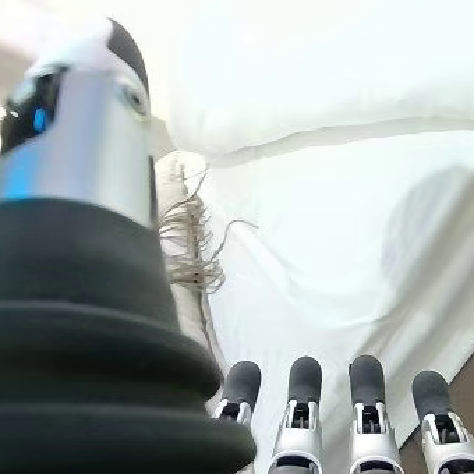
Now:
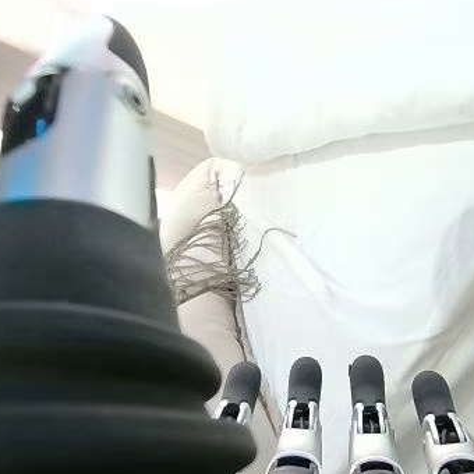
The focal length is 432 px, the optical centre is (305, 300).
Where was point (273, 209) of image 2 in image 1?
[237, 202]
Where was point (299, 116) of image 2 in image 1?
[256, 109]
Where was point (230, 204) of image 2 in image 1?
[195, 196]
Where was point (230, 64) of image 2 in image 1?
[190, 57]
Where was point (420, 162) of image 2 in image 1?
[369, 154]
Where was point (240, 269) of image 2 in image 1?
[205, 261]
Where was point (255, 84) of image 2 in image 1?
[215, 77]
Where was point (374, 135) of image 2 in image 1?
[328, 129]
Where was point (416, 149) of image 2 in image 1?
[365, 142]
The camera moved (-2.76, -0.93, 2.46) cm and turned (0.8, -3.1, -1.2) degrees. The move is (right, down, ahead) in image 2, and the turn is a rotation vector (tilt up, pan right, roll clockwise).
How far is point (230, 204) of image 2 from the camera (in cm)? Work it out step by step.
In image 1: (195, 196)
Lens distortion: small
With the camera's turn undone = (195, 196) rotated by (-0.8, 3.1, 1.2) degrees = (222, 202)
Shift in x = 222 - 230 = -8 px, too small to triangulate
Estimated depth ≈ 142.2 cm
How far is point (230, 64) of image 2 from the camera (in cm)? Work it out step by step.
In image 1: (190, 57)
Lens distortion: too large to triangulate
Estimated depth ≈ 107.7 cm
